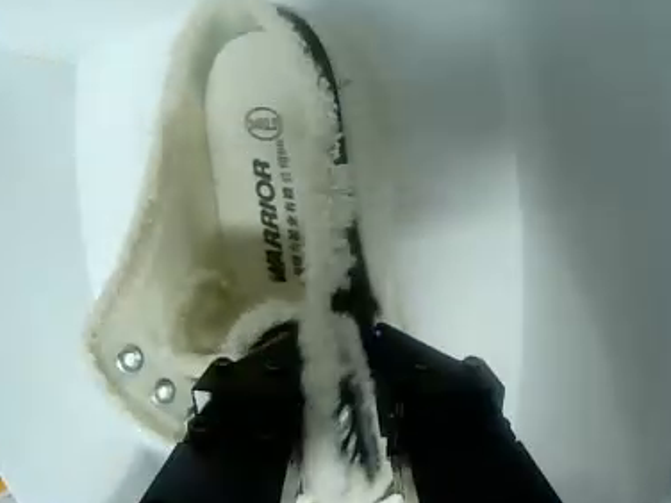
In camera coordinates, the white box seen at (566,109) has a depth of 0.14 meters.
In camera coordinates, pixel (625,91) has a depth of 0.13 meters.
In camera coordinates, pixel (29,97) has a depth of 0.18 meters.
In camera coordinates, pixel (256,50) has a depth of 0.10 meters.
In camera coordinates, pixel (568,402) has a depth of 0.17 meters.
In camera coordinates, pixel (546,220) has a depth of 0.15 meters.
